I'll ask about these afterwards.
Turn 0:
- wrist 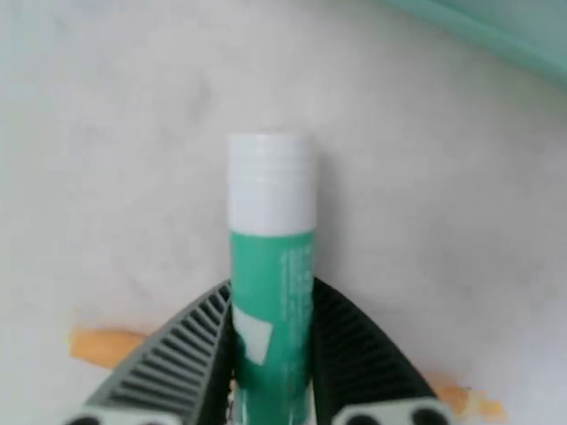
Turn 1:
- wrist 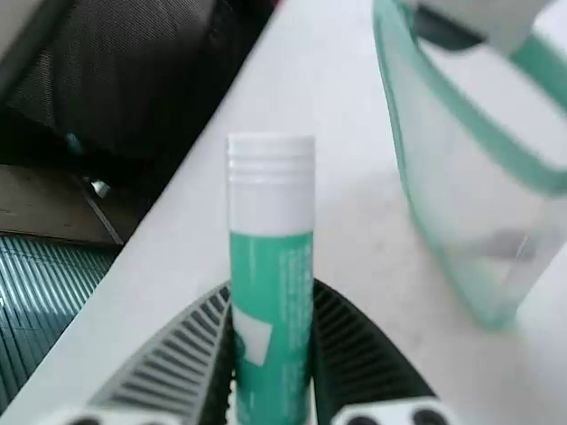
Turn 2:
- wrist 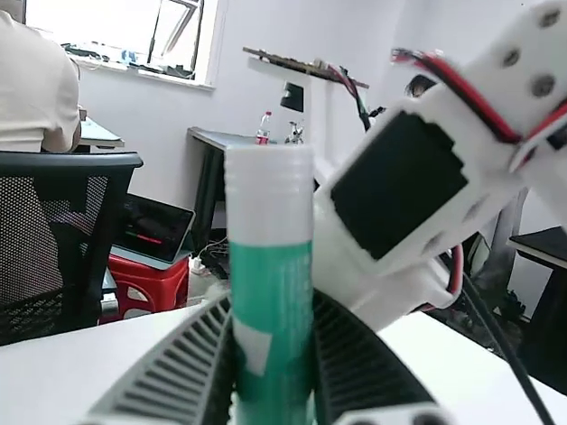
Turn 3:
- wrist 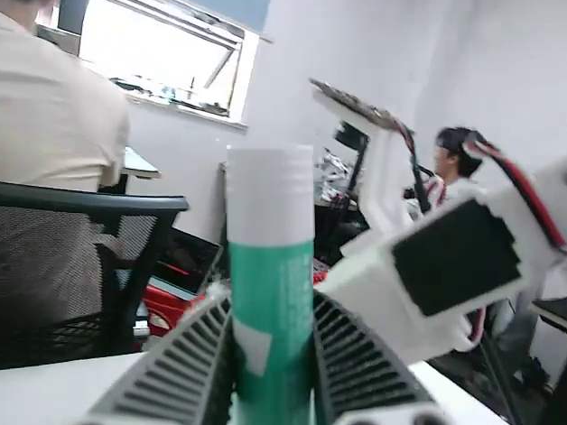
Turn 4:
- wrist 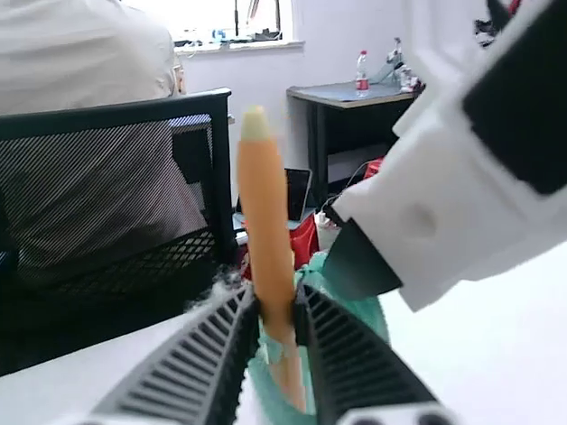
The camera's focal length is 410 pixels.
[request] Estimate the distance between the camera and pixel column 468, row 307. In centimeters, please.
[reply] 45 cm
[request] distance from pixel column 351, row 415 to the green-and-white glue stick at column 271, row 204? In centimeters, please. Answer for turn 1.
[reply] 5 cm
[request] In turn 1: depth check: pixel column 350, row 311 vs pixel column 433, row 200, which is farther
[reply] Pixel column 433, row 200
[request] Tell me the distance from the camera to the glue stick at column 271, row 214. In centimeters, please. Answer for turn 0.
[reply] 10 cm
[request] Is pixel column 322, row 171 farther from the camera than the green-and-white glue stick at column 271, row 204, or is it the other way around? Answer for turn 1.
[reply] Pixel column 322, row 171
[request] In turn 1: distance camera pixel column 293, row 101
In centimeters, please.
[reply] 43 cm
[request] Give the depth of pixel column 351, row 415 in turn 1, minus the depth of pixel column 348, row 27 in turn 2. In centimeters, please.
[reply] -241 cm
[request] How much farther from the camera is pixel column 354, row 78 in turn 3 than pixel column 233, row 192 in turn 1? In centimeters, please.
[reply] 240 cm
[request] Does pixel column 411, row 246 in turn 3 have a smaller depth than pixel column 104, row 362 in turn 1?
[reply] Yes
